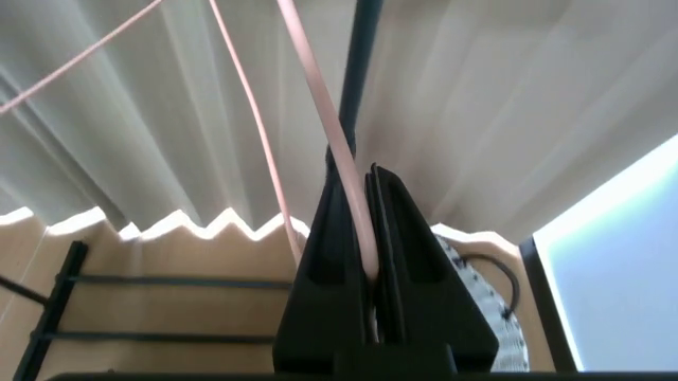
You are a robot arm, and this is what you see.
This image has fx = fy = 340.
**Question:** Depth of the point at 195,92 from the viewer? I need it in millimeters. Roughly is fine. Answer in a sentence.
**Answer:** The camera is 669 mm from the point at 195,92.

**Question:** Say the depth of the point at 616,42. I need it in millimeters. Roughly is fine. Tell me briefly.
**Answer:** 613 mm.

**Question:** depth of the point at 76,133
I need it in millimeters. Roughly is fine. Tell me briefly.
**Answer:** Roughly 707 mm from the viewpoint.

